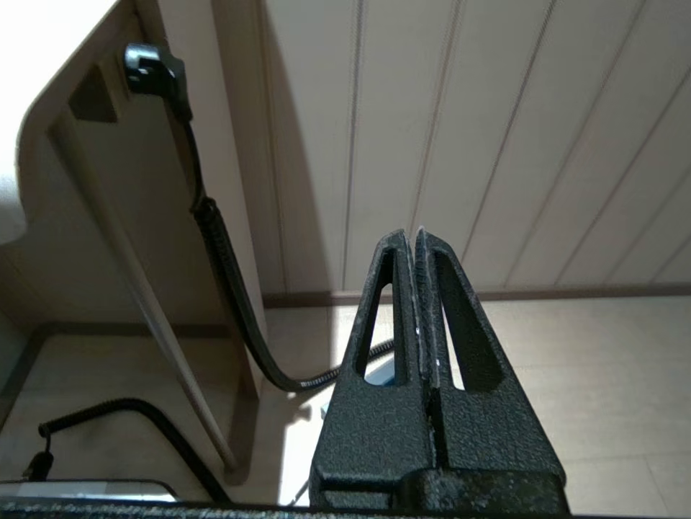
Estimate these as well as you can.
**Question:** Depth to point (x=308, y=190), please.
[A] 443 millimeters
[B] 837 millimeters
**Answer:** [B] 837 millimeters

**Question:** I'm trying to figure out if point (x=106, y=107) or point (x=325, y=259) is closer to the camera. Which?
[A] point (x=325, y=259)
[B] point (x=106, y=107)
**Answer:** [B] point (x=106, y=107)

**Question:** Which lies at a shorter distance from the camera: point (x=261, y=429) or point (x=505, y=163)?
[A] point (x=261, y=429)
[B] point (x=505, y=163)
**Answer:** [B] point (x=505, y=163)

